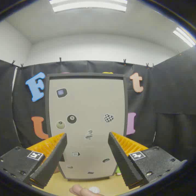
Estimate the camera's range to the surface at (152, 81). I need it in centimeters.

98.3cm.

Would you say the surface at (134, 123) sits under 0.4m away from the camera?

No.

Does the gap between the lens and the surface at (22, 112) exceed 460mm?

Yes.

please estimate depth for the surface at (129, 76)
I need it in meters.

1.012m.

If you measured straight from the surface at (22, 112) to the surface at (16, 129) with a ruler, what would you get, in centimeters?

28.9cm.

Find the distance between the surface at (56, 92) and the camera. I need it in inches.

14.0in.

